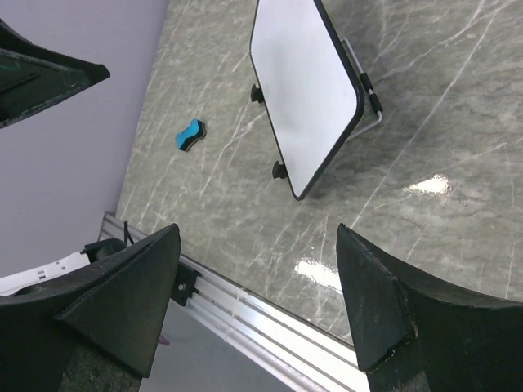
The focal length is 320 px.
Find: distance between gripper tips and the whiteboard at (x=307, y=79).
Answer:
262mm
